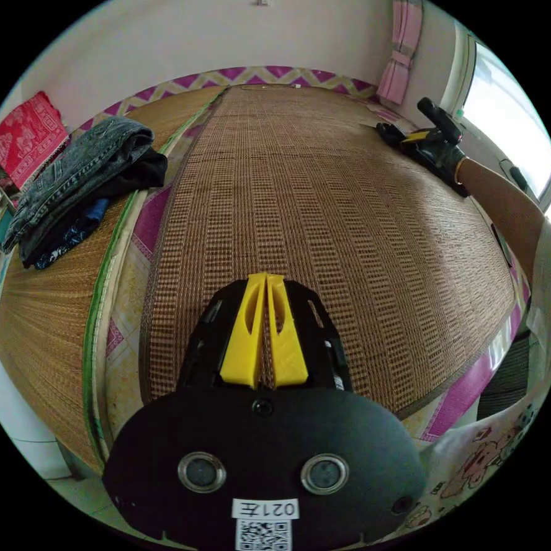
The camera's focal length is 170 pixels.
Compared with the point at (386, 350), is the point at (421, 283) closer to the camera? -> No
Point to a woven mat, then give the depth in millimetres. -> (341, 218), 249mm
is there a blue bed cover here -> No
Compute the norm of the vector from the point at (349, 164) to the point at (116, 224). Give it in millimetres. -> 473mm
